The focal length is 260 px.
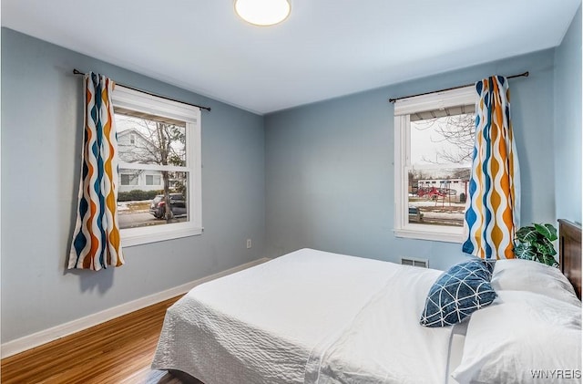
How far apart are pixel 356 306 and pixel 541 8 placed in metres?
2.25

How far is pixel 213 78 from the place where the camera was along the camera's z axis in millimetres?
2764

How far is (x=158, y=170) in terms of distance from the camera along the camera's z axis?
112 inches

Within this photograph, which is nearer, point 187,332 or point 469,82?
point 187,332

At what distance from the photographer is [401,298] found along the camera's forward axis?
153cm

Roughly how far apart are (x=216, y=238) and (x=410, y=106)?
280 cm

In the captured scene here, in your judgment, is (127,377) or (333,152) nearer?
(127,377)

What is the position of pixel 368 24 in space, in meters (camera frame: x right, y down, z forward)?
(0.56, -1.21, 1.86)

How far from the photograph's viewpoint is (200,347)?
142 cm

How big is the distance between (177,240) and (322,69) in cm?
244

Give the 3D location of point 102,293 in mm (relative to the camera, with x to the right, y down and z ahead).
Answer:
(-1745, 933, 2381)

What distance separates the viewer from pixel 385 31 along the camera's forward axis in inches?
76.6

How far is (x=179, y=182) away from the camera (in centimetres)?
312

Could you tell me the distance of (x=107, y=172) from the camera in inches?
89.4

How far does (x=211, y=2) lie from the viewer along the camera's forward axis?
1.63 m

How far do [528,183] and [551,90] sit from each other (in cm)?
80

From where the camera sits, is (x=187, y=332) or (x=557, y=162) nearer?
(x=187, y=332)

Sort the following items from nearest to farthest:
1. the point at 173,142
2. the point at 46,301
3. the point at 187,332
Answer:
the point at 187,332 → the point at 46,301 → the point at 173,142

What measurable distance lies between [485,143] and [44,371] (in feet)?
12.4

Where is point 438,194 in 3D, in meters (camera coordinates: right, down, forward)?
(1.59, 0.03, 2.79)

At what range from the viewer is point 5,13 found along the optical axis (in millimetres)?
1725

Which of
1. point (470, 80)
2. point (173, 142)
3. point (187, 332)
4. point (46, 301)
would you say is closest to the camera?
point (187, 332)

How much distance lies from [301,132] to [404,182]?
1531 millimetres
